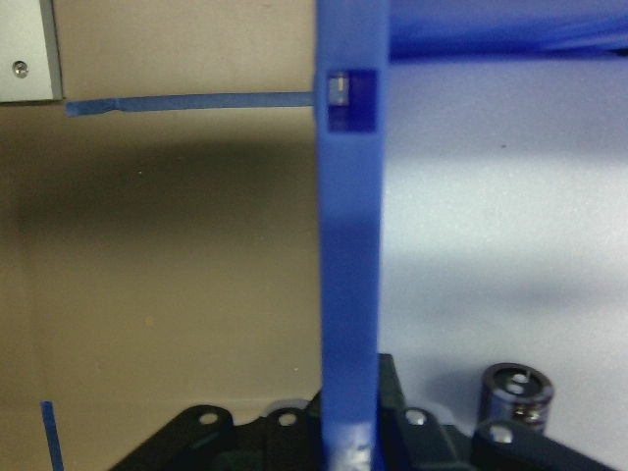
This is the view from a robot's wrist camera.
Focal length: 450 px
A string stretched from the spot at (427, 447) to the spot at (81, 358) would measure 345 mm.
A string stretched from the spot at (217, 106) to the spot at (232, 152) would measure 33 mm.
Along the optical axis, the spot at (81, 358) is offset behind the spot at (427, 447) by 267 mm.
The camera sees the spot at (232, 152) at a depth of 325 mm.
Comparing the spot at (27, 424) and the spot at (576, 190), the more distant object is the spot at (27, 424).
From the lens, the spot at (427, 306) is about 348 mm away.
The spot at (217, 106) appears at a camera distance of 318 mm.
